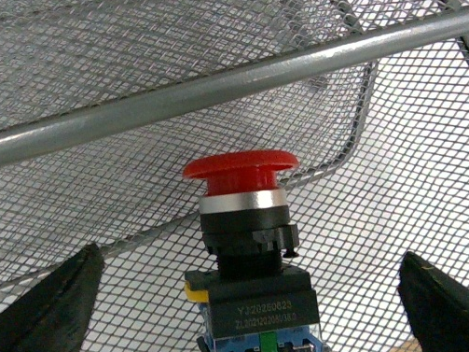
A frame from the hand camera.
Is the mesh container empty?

No, something is in it

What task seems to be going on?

The gripper seems to be picking up or putting down a red-capped switch in a wire mesh container.

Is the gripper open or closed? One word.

Open

